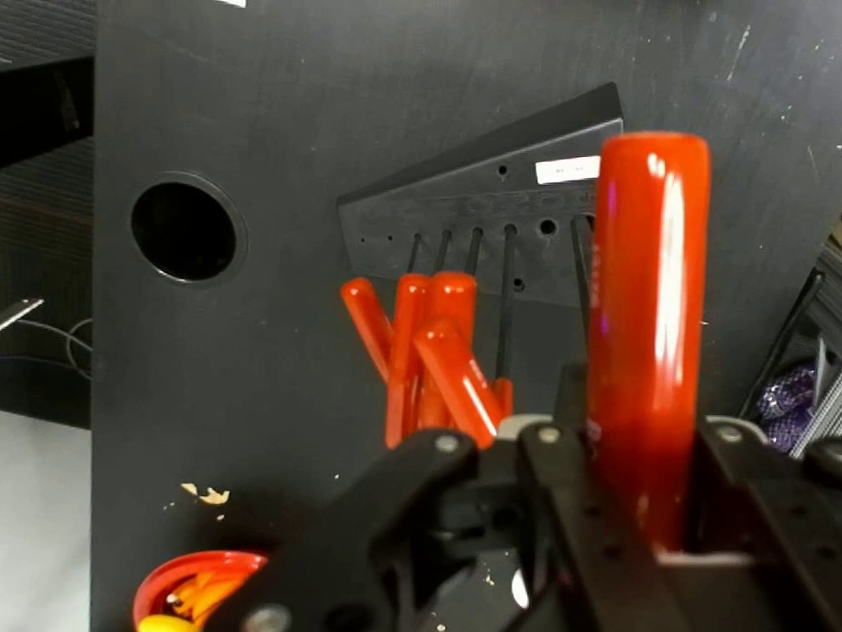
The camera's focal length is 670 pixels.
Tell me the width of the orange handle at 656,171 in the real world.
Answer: roughly 20 millimeters
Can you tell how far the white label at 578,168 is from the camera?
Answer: roughly 401 millimeters
